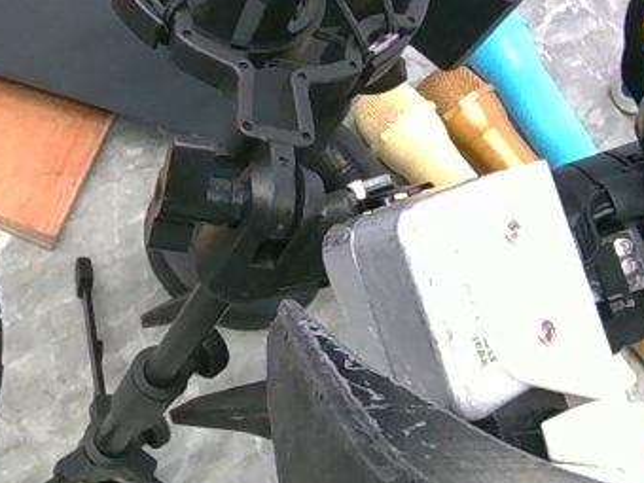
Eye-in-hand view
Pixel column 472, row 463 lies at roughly 81 millimetres from the camera.
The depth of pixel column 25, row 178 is 434 millimetres.
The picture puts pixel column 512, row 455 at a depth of 86 millimetres.
